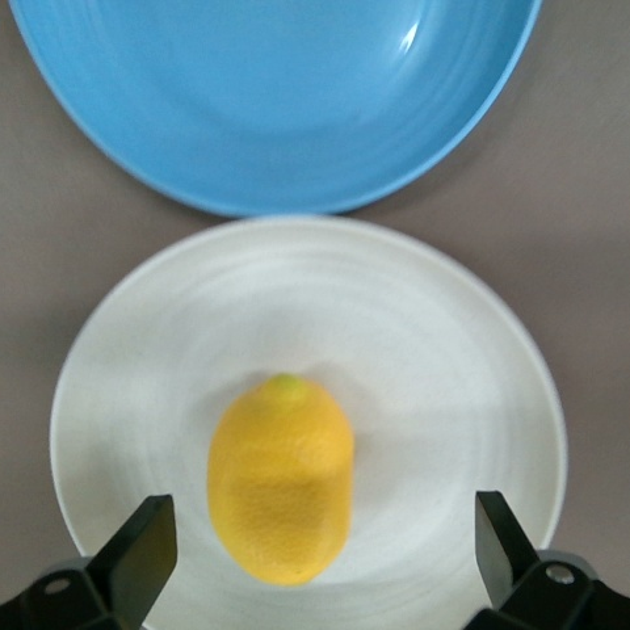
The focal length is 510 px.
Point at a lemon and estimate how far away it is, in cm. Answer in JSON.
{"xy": [282, 477], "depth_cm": 19.1}
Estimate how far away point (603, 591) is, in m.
0.103
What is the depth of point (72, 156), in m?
0.223
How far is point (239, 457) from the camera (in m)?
0.192
